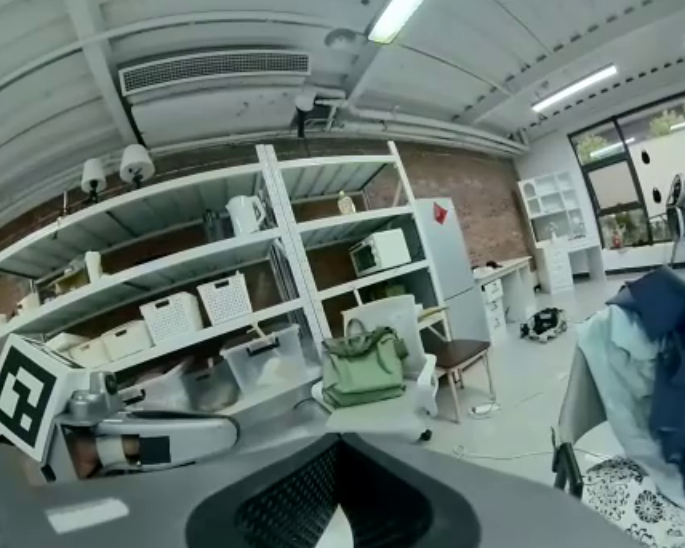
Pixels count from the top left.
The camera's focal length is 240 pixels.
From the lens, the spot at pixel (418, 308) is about 5.4 feet away.
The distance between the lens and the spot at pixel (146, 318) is 3.3 feet.
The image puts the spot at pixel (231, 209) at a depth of 4.5 feet.
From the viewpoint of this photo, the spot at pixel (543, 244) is 10.5 feet away.
